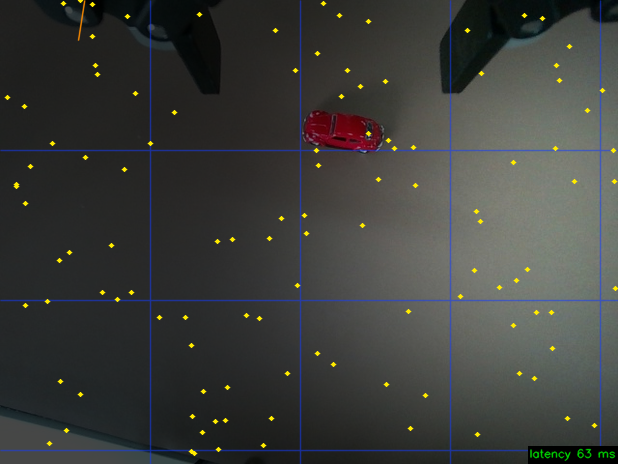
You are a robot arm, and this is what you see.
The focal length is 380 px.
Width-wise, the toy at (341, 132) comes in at 4.6 centimeters.
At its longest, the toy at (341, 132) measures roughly 10.9 centimeters.
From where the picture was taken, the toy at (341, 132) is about 50.1 centimeters away.
